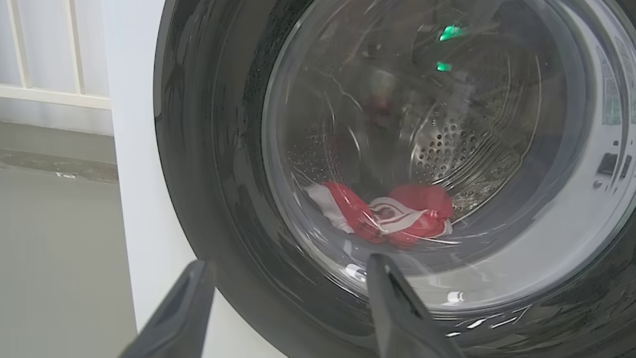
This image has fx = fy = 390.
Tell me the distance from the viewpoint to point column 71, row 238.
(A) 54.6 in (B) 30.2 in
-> (B) 30.2 in
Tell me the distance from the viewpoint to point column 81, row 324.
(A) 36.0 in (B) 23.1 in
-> (B) 23.1 in
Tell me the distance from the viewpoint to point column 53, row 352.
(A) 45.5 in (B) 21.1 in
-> (B) 21.1 in
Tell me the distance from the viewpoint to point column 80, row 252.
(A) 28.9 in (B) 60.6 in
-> (A) 28.9 in
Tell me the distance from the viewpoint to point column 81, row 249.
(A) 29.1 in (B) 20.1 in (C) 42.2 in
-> (A) 29.1 in
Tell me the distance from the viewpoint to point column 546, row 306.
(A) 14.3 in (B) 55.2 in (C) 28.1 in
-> (A) 14.3 in
